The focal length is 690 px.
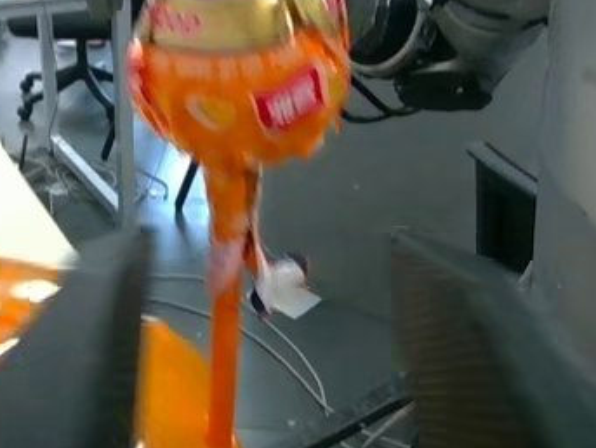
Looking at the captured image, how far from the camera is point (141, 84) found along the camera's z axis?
0.158 meters

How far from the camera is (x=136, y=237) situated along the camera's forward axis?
3.68 inches

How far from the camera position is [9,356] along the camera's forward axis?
69 mm

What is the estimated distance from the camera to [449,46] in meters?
0.417

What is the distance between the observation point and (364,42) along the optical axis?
15.13 inches

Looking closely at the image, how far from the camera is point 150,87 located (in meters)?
0.156

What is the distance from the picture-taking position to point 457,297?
84mm

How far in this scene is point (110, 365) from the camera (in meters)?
0.072
